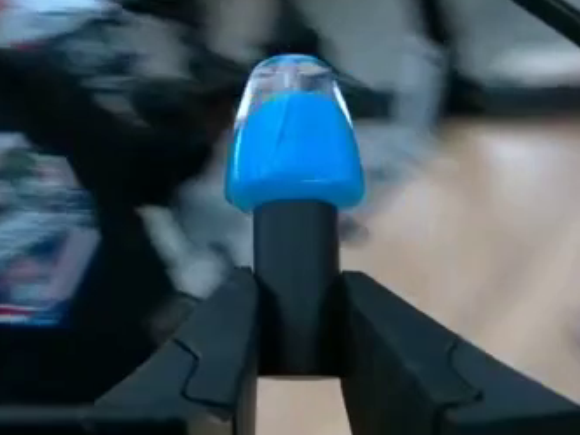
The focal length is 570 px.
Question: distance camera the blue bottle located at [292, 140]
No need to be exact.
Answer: approximately 10 cm

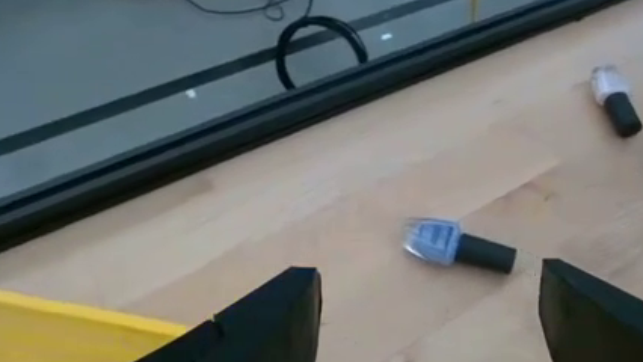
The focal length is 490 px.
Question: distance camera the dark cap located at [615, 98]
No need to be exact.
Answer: approximately 32 cm

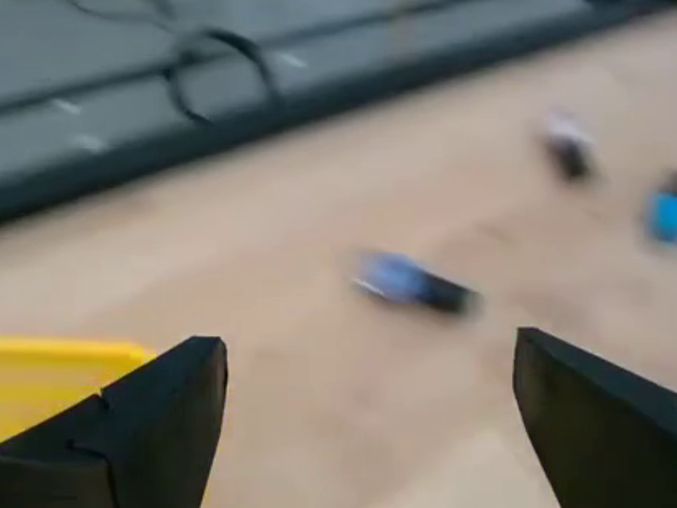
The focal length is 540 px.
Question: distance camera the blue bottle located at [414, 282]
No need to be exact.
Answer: approximately 28 cm

